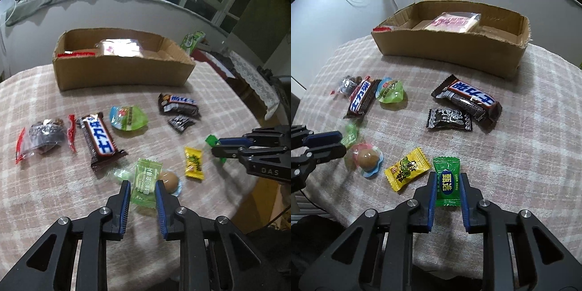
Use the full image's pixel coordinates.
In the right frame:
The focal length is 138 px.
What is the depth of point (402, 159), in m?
0.141
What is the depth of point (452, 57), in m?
0.175
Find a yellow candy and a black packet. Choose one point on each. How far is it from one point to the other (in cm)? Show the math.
Yellow candy: pixel (407, 171), depth ≈ 13.5 cm
Black packet: pixel (449, 118), depth ≈ 15.0 cm
Offset in the image plane ≈ 7.0 cm
Depth offset = 15.0 - 13.5 = 1.5 cm
Distance = √(offset in the image plane² + depth offset²) = √(7.0² + 1.5²) = 7.2 cm
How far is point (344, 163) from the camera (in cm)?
15.4
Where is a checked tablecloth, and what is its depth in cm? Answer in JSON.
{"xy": [535, 134], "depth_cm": 14.4}
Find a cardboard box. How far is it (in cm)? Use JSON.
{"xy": [452, 48], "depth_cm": 15.6}
